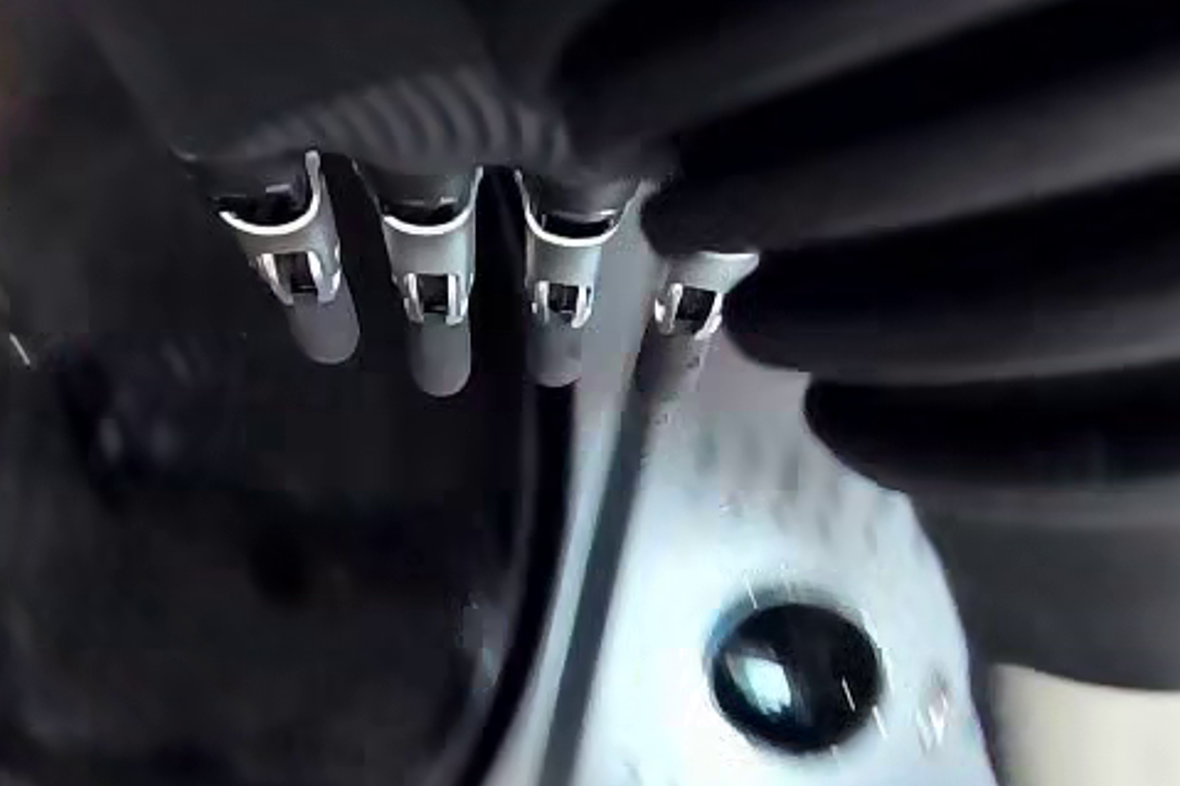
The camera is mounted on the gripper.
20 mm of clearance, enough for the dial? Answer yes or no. no
